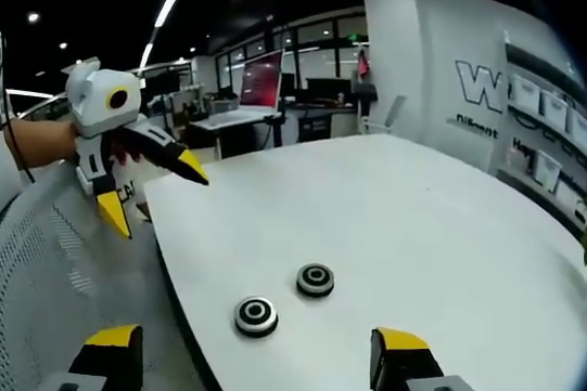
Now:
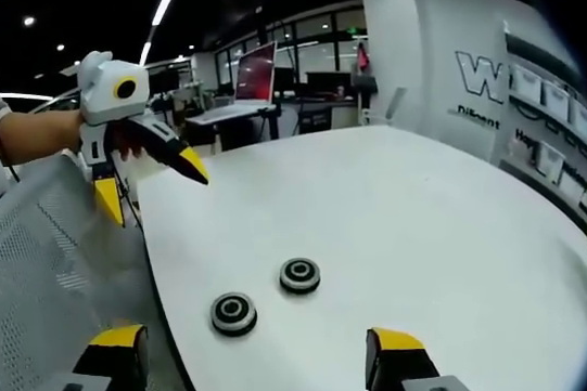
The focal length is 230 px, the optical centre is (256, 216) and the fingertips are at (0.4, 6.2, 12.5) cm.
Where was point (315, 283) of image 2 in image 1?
[330, 287]
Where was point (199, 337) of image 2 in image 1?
[223, 338]
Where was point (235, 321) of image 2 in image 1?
[259, 323]
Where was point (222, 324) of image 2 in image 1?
[247, 326]
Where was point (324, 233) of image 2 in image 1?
[335, 240]
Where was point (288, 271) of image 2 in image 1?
[305, 276]
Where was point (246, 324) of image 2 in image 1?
[269, 326]
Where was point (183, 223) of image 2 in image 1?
[194, 228]
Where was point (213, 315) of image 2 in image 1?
[237, 317]
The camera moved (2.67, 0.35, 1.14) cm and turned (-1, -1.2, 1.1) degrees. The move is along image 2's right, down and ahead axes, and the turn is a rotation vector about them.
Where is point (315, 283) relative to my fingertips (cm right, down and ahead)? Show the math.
Same point in image 1: (330, 287)
Lens distortion: too large to triangulate
Depth by eye ≈ 21.1 cm
Right of the camera ≈ 5.7 cm
Down from the camera ≈ 6.5 cm
From the fingertips = (right, down, depth) − fingertips = (5.7, 6.5, 21.1) − (0.4, 6.2, 12.5) = (5.3, 0.3, 8.6) cm
Is that point where the fingertips would close? no
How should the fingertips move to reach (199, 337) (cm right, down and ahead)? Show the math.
Same point in image 1: (223, 338)
Lens distortion: too large to triangulate
Depth by eye ≈ 18.9 cm
Right of the camera ≈ -5.4 cm
Down from the camera ≈ 11.3 cm
From the fingertips = (right, down, depth) − fingertips = (-5.4, 11.3, 18.9) − (0.4, 6.2, 12.5) = (-5.8, 5.1, 6.4) cm
Is that point where the fingertips would close? no
